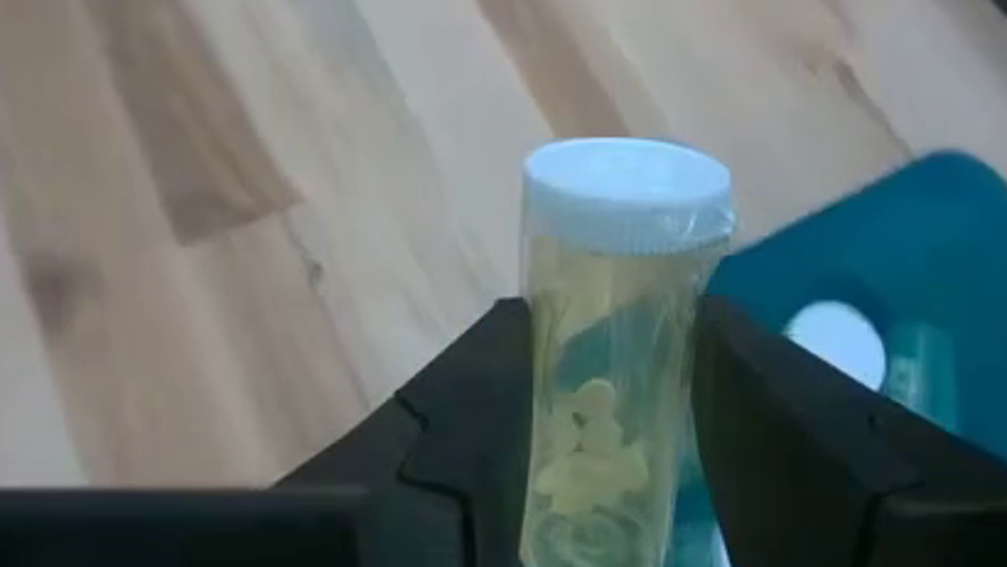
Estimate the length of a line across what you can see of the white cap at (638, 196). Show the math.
Actual span: about 2.5 cm
Opposite edges: (524, 196), (730, 196)
Apparent span = 730 - 524 = 206 px
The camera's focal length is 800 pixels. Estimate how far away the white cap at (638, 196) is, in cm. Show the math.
Depth = focal length * actual span / apparent span = 800 * 2.5 / 206 = 9.7 cm
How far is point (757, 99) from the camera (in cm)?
31.8
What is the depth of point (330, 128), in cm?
27.8
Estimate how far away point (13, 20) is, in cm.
27.5
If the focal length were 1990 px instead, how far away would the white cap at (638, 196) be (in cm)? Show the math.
Depth = focal length * actual span / apparent span = 1990 * 2.5 / 206 = 24.2 cm
